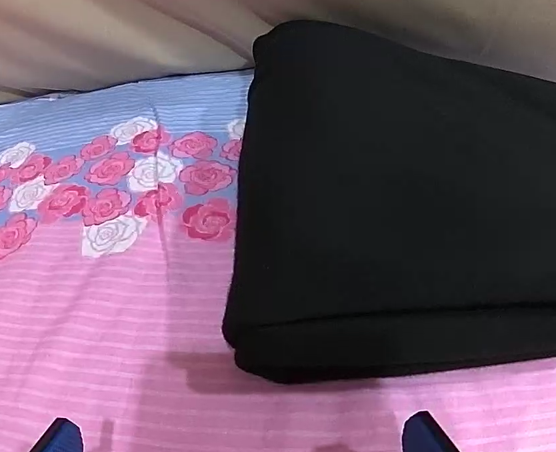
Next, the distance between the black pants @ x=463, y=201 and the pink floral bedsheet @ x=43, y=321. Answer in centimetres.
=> Estimated: 17.8 centimetres.
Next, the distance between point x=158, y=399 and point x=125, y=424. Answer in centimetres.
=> Estimated: 1.5 centimetres.
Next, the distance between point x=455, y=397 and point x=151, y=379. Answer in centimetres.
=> Estimated: 11.2 centimetres.
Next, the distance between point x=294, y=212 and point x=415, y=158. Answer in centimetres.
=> Estimated: 5.4 centimetres.
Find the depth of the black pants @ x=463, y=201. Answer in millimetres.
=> 136 millimetres from the camera.
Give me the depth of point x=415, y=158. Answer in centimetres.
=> The depth is 14.8 centimetres.
